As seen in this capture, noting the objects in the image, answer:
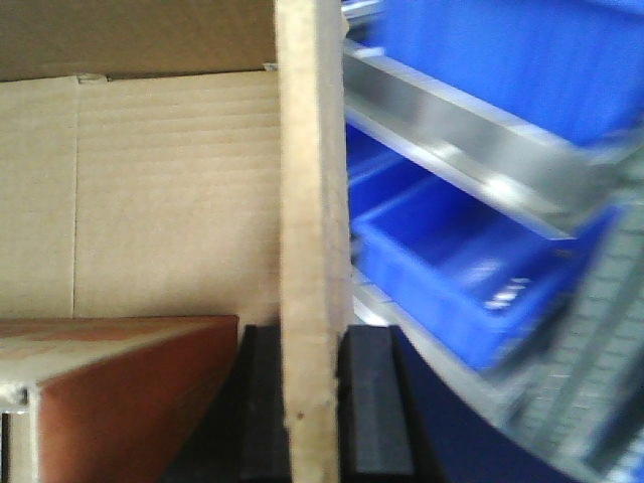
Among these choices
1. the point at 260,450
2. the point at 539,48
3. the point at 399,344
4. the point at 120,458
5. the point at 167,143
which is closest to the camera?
the point at 260,450

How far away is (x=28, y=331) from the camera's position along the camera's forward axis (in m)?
0.219

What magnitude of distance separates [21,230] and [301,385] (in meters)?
0.279

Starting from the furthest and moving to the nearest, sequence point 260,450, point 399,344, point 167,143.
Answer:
1. point 167,143
2. point 399,344
3. point 260,450

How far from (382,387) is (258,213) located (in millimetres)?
198

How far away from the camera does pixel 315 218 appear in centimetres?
7.9

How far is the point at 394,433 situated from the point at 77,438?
79 mm

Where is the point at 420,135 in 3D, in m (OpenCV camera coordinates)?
(0.135, -0.125, 0.687)

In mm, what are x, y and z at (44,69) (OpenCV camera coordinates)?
(-148, -83, 267)

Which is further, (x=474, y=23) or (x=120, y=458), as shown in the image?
(x=474, y=23)

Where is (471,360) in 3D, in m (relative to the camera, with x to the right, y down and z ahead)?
(0.269, 0.245, 0.905)

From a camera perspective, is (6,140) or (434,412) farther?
(6,140)

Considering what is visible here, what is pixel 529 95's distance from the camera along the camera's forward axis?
55.4cm

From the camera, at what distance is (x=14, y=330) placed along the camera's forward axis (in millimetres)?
225

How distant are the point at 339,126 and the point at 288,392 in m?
0.068

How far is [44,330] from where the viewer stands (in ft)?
0.722

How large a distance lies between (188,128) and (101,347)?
15.1cm

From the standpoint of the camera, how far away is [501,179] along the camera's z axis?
60.7cm

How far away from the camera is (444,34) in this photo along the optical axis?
2.012 feet

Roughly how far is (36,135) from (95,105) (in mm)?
45

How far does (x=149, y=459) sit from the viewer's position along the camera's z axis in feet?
0.488

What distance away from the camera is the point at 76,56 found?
0.251m

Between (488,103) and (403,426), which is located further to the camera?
(488,103)
